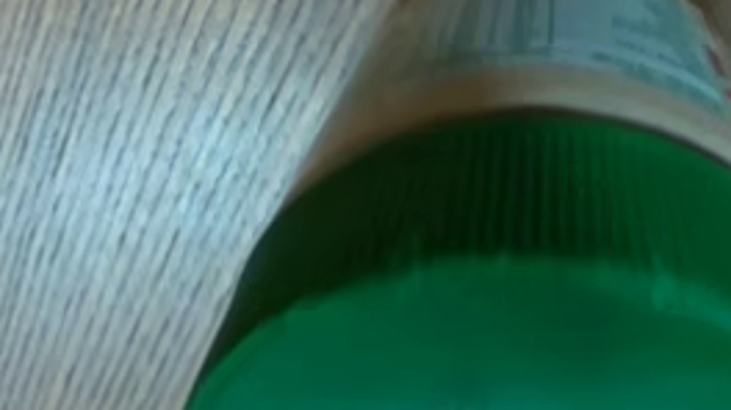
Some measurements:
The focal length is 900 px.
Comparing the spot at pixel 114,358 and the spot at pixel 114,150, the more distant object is the spot at pixel 114,358.
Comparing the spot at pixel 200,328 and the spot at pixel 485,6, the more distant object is the spot at pixel 200,328.
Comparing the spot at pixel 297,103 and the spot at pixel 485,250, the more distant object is the spot at pixel 297,103.
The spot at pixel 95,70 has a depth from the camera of 16.9 cm.
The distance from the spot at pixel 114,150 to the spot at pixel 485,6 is 9.2 cm.
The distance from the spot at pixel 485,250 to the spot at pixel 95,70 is 11.8 cm.
